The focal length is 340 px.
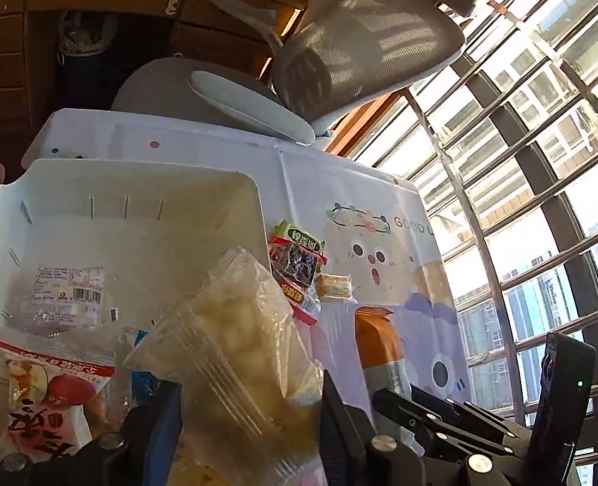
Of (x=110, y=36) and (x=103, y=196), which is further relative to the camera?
(x=110, y=36)

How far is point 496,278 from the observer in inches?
22.89

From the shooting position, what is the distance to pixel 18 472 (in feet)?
0.141

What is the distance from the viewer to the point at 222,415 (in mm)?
99

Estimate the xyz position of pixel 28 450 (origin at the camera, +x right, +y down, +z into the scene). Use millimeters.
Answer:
(-174, 132, 133)

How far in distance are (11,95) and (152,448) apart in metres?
1.368

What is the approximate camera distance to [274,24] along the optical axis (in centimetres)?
85.9

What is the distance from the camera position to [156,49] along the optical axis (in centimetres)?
114.7

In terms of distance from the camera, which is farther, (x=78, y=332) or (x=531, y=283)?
(x=531, y=283)

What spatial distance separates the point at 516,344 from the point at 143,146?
69.9 centimetres

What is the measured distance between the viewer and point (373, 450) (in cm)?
7.2

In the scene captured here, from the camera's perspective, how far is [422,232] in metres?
0.606

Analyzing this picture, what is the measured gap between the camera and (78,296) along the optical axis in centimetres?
24.1

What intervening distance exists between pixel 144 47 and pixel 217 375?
1.474 meters

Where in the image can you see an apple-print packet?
[49, 394]

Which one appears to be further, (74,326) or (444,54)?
(444,54)

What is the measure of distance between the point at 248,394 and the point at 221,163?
1.266 feet

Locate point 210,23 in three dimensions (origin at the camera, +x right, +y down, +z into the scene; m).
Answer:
(-0.232, -0.689, 0.849)
